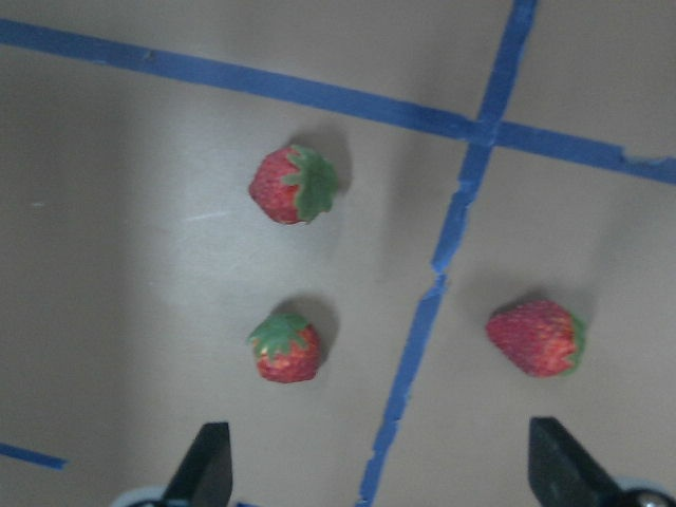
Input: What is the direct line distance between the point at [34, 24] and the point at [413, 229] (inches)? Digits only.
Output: 6.9
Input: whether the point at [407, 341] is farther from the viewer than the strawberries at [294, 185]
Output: Yes
